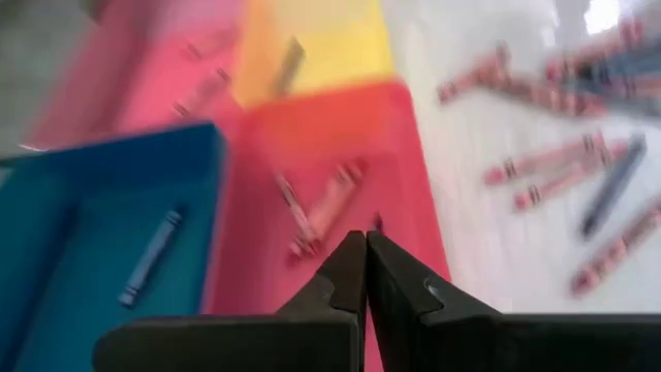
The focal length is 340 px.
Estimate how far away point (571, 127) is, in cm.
26.1
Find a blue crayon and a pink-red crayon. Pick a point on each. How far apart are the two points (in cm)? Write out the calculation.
Blue crayon: at (168, 227), depth ≈ 28.0 cm
Pink-red crayon: at (512, 169), depth ≈ 25.2 cm
Offset across the image ≈ 27.9 cm
Depth offset = 28.0 − 25.2 = 2.8 cm
Distance = √(offset across the image² + depth offset²) = √(27.9² + 2.8²) = 28.0 cm
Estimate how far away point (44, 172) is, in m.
0.295
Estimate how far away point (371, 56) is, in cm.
35.6
